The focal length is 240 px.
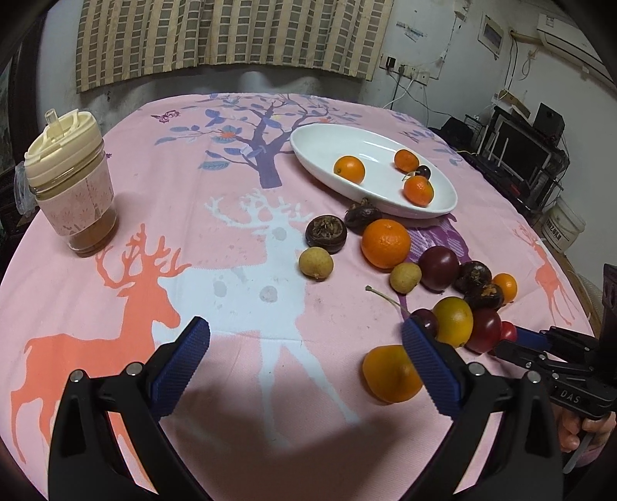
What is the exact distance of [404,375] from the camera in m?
0.11

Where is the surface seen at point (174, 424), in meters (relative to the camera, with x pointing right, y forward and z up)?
(-0.076, 0.095, -0.100)

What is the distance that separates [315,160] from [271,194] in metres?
0.10

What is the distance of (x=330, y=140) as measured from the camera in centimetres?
36.3

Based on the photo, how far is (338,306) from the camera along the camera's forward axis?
175 millimetres

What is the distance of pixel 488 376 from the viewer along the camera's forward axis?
5.6 centimetres

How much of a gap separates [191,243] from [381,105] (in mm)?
1308

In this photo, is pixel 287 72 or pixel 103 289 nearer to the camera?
pixel 103 289

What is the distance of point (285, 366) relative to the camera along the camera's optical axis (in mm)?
137

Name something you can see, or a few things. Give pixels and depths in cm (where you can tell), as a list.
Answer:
- desk (231, 239): 20.0 cm
- lidded cup (69, 185)
- orange fruit (388, 372): 11.6 cm

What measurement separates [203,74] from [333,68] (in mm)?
573

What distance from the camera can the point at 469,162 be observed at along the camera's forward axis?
0.93 m

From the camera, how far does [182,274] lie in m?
0.17

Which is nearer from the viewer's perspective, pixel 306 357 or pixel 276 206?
pixel 306 357

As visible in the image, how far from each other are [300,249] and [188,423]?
0.529ft

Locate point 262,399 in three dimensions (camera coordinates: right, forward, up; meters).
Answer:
(-0.025, 0.120, -0.086)

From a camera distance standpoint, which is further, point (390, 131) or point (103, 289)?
point (390, 131)

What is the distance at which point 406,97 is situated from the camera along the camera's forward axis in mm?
1046
